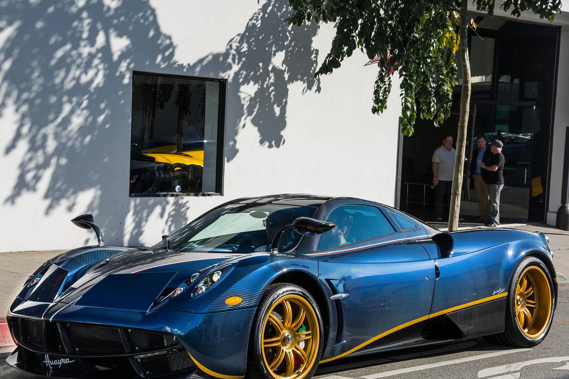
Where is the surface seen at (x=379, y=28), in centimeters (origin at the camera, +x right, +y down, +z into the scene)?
(138, -234, 1108)

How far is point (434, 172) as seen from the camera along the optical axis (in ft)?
51.6

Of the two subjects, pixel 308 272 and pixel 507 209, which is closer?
pixel 308 272

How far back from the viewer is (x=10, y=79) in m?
9.87

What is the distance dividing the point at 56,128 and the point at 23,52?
1.09m

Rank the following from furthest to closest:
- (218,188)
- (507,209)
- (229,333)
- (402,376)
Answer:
1. (507,209)
2. (218,188)
3. (402,376)
4. (229,333)

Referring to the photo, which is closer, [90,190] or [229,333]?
[229,333]

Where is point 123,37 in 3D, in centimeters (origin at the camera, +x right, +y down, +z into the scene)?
(-232, -218, 1087)

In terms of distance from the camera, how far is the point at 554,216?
16406 mm

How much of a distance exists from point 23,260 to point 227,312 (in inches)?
236

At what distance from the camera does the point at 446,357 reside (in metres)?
5.81

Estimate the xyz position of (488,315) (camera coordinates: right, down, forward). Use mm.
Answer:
(1571, 968, 5865)

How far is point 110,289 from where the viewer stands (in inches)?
176

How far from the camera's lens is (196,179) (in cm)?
1197

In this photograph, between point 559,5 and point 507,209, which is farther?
point 507,209

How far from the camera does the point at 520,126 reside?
54.7 ft

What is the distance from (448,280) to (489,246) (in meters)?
0.66

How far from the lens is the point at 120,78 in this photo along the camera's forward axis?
10904 millimetres

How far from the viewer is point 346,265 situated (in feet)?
16.5

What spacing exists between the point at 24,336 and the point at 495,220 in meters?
12.2

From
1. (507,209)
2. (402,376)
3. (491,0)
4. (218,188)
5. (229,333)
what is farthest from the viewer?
(507,209)

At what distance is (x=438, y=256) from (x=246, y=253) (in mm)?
1560

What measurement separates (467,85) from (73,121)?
553 centimetres
